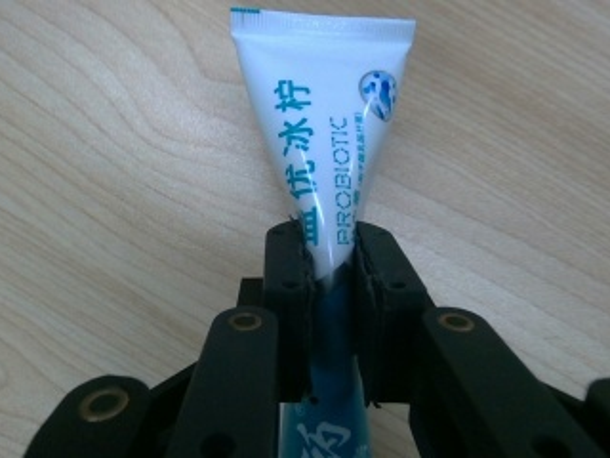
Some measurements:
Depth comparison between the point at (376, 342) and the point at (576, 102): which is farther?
the point at (576, 102)
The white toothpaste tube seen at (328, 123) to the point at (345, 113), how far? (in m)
approximately 0.004 m
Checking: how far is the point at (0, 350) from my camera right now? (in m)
approximately 0.128 m
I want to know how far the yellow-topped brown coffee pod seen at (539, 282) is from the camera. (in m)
I don't see the yellow-topped brown coffee pod anywhere in the frame.
